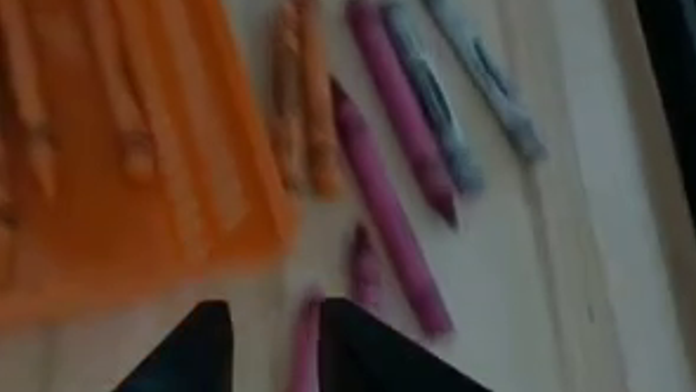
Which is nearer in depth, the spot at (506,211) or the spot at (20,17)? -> the spot at (20,17)
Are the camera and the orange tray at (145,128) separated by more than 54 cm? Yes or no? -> no
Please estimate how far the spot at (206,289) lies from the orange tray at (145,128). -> 5.1 cm
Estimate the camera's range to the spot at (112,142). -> 22.0 cm
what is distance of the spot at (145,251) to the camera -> 21.1 cm
